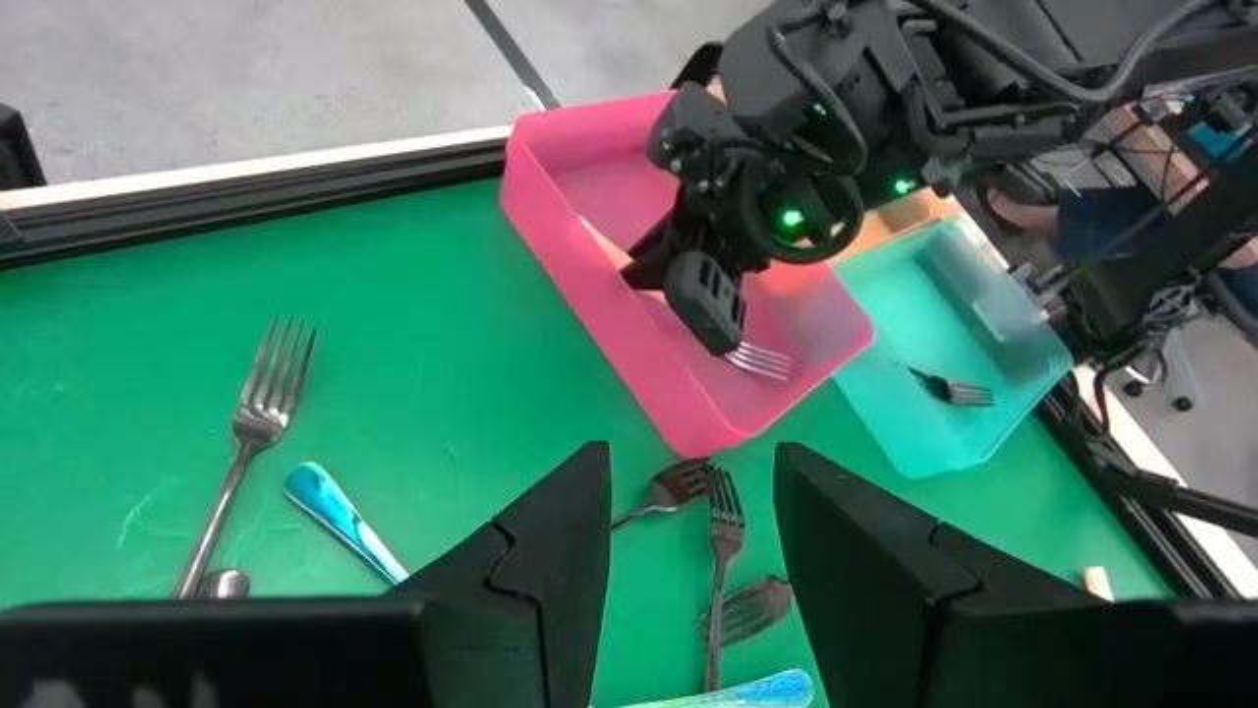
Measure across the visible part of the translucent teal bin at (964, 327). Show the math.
Real span ≈ 20.7 cm
Edges: (872, 253), (1004, 441)
Apparent span = √((1004 - 872)² + (441 - 253)²) = 230 px
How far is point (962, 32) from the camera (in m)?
0.282
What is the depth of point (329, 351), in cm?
35.1
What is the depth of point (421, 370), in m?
0.371
